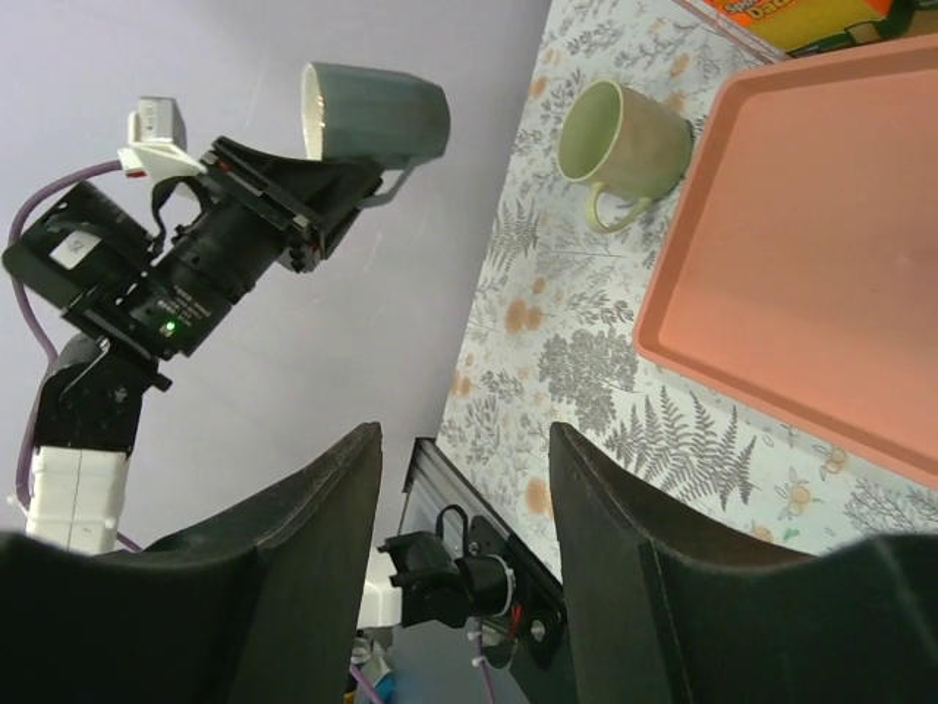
Which way is the mug at [623, 145] from the fingertips, left or right, and how far, in mm? Use signs: + is right.
Answer: 124
Could you tell me how far to the left or right the tray at [793, 297] is from the fingers, in mm? Positive means right.
Answer: 218
How far ahead of the fingertips, in the direction they point, is the mug at [623, 145], in mm?
Answer: 348
